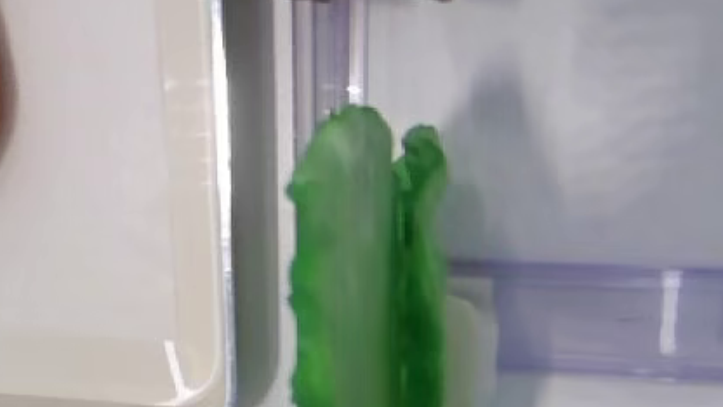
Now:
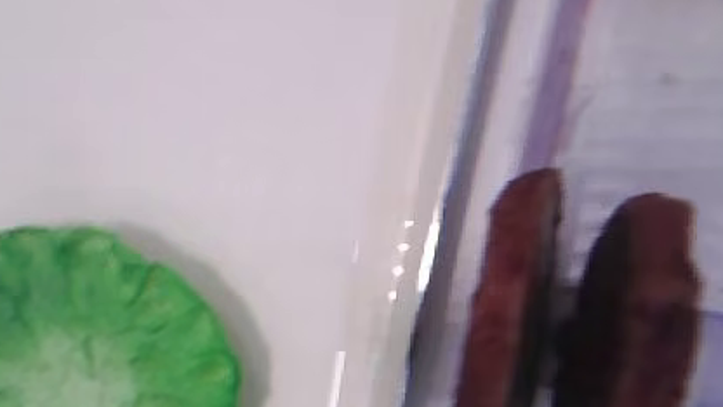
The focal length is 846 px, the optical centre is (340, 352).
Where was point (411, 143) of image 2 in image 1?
out of view
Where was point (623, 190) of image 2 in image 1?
out of view
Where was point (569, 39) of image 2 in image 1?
out of view
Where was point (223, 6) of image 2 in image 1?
out of view
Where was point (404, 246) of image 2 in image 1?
out of view
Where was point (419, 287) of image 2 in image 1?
out of view
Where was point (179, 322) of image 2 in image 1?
out of view
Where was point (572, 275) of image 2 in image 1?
out of view
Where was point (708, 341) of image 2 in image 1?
out of view
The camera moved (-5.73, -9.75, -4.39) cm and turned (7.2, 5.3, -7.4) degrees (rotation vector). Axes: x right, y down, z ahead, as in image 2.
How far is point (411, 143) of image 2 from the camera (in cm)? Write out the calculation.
In image 1: out of view, so can't triangulate
Estimated depth ≈ 27.8 cm
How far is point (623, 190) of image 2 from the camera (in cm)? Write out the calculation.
In image 1: out of view, so can't triangulate
Estimated depth ≈ 27.0 cm
